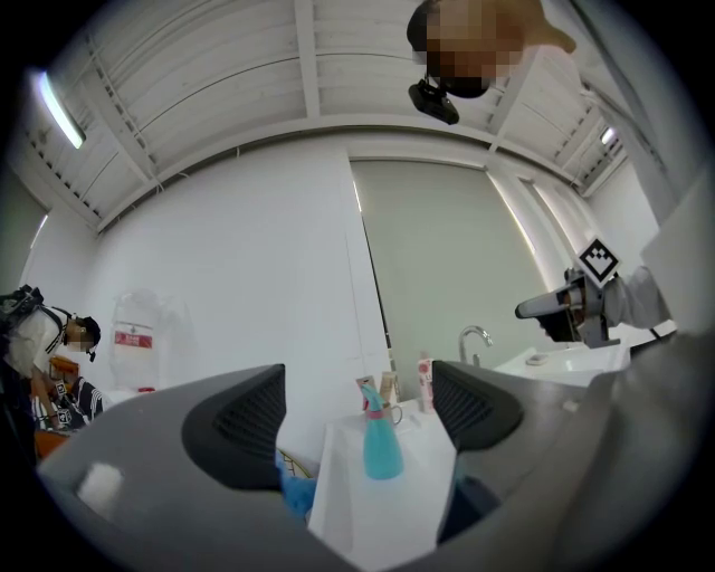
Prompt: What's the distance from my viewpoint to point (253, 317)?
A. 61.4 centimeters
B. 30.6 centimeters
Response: A

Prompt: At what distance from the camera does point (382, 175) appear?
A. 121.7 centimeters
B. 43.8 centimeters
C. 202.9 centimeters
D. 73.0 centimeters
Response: A

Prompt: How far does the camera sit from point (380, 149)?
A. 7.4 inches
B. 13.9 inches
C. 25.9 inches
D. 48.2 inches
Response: D

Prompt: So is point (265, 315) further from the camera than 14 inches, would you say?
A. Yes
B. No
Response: A

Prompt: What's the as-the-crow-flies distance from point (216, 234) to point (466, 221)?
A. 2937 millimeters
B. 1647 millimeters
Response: B

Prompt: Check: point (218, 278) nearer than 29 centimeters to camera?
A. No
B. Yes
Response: A

